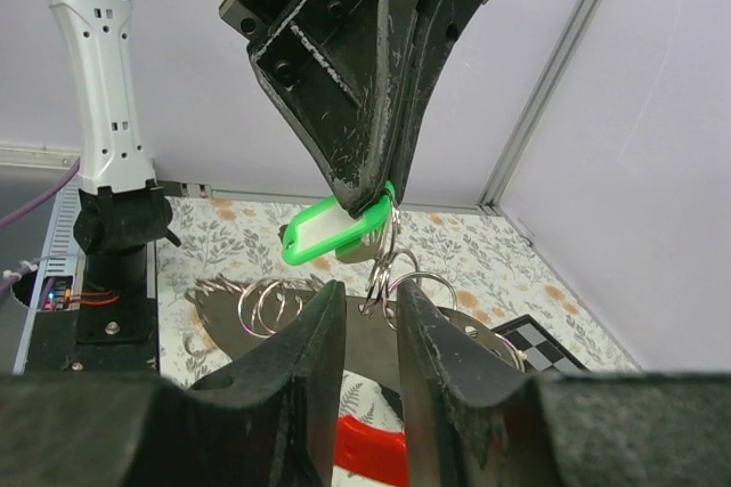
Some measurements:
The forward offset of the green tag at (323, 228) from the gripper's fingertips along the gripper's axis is 2.5 centimetres.
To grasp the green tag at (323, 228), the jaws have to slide left.
